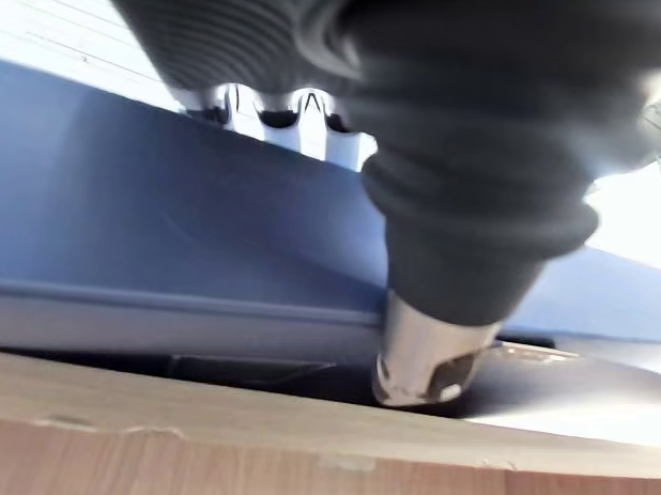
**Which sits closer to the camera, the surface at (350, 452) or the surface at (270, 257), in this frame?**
the surface at (270, 257)

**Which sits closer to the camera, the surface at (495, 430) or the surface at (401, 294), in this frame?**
the surface at (401, 294)

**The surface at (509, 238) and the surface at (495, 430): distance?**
10.9 cm

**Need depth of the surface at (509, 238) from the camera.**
5.1 cm

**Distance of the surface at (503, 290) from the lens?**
6.0 cm

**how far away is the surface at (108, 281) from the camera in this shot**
6.3 cm

